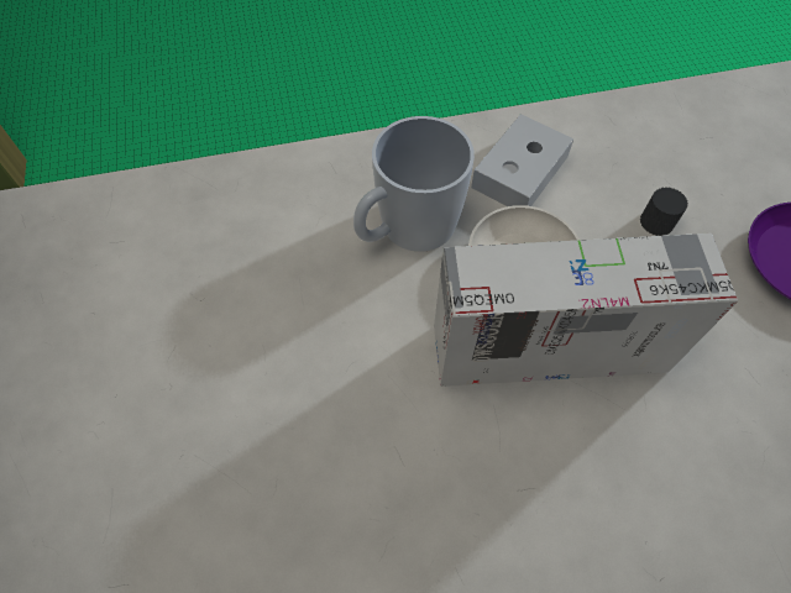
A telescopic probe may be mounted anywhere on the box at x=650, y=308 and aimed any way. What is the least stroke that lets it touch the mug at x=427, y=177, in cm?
around 7 cm
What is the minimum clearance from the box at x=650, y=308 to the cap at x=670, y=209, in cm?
around 8 cm
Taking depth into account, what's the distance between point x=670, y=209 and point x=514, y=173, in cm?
around 13 cm
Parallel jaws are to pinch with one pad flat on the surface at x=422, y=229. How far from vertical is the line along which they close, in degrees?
around 85°
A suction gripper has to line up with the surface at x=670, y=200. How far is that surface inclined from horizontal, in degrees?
around 0°
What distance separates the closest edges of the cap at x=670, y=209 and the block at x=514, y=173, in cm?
around 8 cm
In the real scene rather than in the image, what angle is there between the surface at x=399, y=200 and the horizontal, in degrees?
around 88°
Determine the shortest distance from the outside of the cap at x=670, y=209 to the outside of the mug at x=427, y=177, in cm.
around 16 cm
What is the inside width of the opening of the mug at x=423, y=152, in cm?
around 7 cm
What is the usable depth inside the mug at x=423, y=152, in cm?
around 8 cm
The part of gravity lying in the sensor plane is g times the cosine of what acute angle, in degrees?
around 60°
